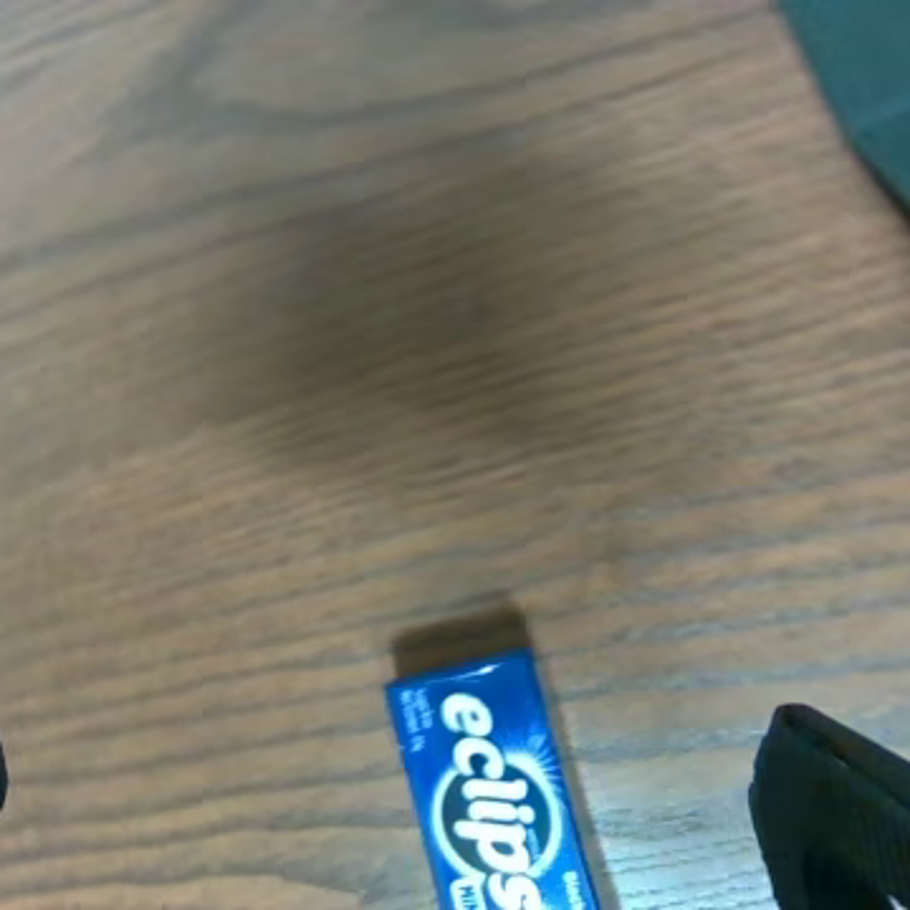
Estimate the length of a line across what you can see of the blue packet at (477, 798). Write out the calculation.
Actual size ~ 3.6 cm
Endpoints: (417, 815), (561, 777)
Size in the image = sqrt((561 - 417)**2 + (815 - 777)**2) = 149 px
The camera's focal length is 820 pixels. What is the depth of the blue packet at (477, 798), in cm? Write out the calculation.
Distance from the camera = focal length * actual size / size in the image = 820 * 3.6 / 149 = 19.8 cm
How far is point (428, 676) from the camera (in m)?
0.204
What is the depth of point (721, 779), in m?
0.203
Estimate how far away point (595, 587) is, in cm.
21.7
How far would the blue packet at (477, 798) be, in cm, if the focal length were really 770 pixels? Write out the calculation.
Distance from the camera = focal length * actual size / size in the image = 770 * 3.6 / 149 = 18.6 cm
